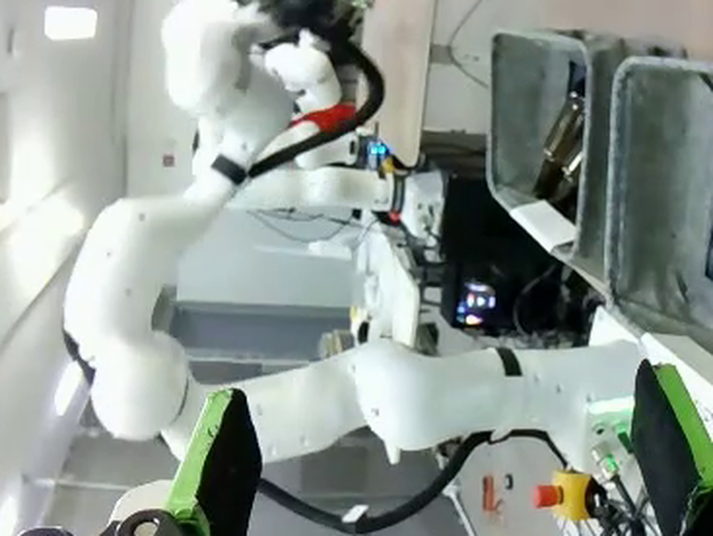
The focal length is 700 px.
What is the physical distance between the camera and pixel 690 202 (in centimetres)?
56.5

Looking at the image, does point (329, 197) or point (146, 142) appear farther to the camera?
point (146, 142)

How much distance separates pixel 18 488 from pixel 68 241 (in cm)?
156.8

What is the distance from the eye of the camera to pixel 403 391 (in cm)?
80.9

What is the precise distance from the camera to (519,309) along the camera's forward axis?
8.576 ft

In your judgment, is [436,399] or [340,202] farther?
[340,202]

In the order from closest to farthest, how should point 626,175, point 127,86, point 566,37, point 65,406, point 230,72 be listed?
point 626,175, point 566,37, point 230,72, point 65,406, point 127,86

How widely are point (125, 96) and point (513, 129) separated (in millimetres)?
4950

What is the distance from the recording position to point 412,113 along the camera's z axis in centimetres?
188.2

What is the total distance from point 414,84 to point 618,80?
1.375 m

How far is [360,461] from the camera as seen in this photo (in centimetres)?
422.8

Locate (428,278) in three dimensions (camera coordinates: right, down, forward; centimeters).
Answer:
(27.4, 4.2, 269.4)

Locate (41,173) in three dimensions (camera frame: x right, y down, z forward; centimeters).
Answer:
(-178.4, -50.7, 369.2)

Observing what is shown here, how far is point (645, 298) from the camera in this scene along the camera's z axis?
1.916 ft

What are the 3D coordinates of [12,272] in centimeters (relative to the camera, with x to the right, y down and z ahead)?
(-176.8, 4.4, 333.3)

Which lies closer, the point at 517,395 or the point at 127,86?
the point at 517,395

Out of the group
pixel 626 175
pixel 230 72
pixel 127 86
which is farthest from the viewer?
pixel 127 86

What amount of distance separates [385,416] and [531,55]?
471 millimetres

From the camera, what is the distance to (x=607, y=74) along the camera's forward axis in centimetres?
60.9

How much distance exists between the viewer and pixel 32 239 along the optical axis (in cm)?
358.0

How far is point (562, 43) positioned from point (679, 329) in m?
0.323

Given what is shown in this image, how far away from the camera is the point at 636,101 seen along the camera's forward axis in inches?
21.40

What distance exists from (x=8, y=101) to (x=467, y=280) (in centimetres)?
235.1
